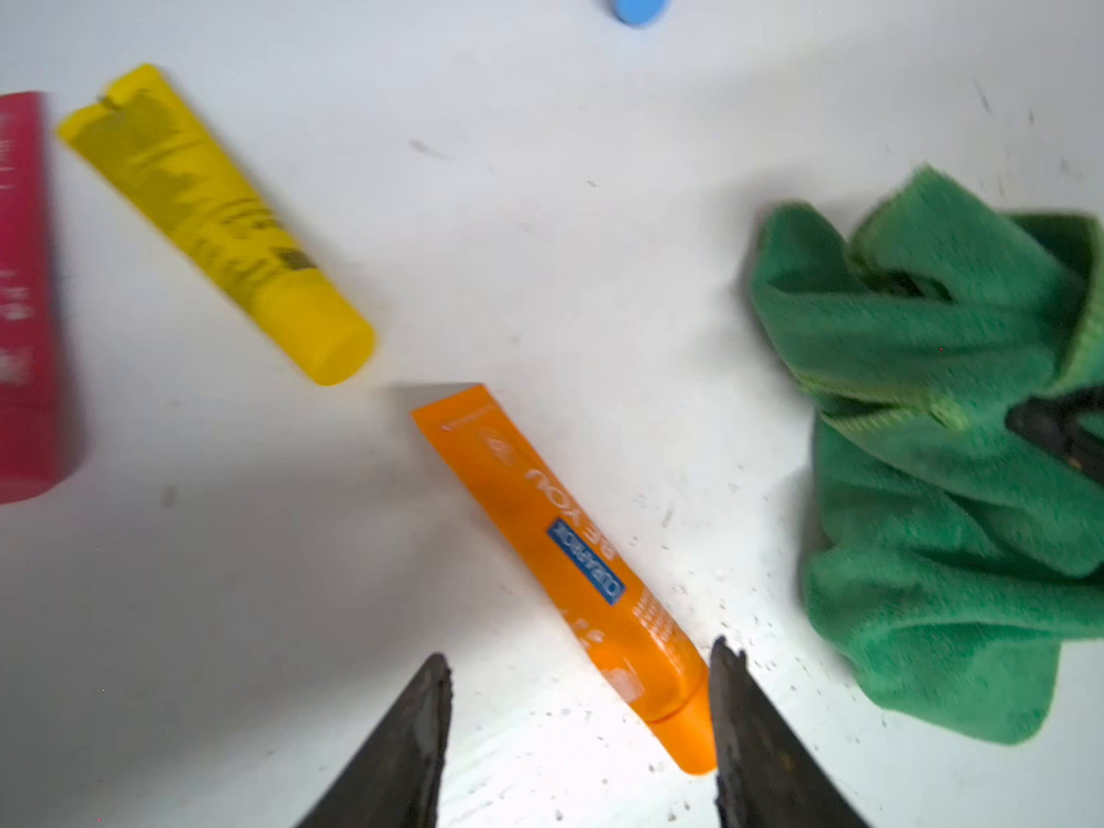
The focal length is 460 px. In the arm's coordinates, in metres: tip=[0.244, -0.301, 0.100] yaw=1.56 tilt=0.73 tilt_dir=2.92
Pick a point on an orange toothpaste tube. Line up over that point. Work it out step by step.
Orange toothpaste tube: pixel (562, 559)
Where the gripper would land: (534, 603)
Gap right in the picture: about 0.007 m
Gap up in the picture: about 0.017 m
Picture right, in the arm's axes = (cos(yaw), sin(yaw)) = (cos(1.56), sin(1.56)) = (0.011, 1.000)
Picture up, in the arm's axes = (-sin(yaw), cos(yaw)) = (-1.000, 0.011)
Move = gap right * picture right + gap up * picture up = 0.007 * (0.011, 1.000) + 0.017 * (-1.000, 0.011) = (-0.017, 0.007) m
New position = tip + move = (0.244, -0.301) + (-0.017, 0.007) = (0.227, -0.294) m
Length of the move = sqrt((-0.017)^2 + 0.007^2) = 0.018 m
Lined up already (within 0.02 m)? 0.018 < 0.02, so yes
